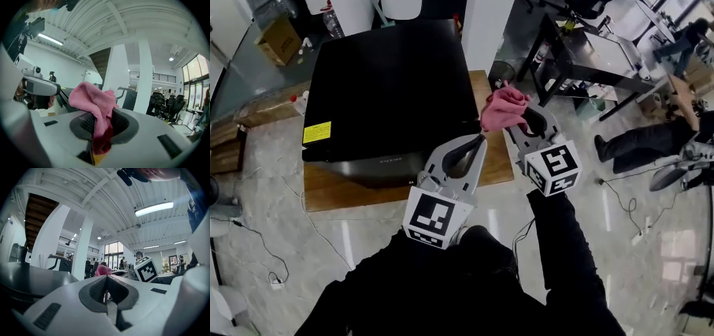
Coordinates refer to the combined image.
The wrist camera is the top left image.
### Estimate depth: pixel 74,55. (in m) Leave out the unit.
2.77

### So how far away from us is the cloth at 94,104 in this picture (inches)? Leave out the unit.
4

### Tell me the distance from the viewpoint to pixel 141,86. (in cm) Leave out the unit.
69

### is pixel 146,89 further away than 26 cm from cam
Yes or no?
yes

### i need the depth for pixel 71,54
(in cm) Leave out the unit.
260

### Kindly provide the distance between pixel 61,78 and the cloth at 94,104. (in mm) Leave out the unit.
3608

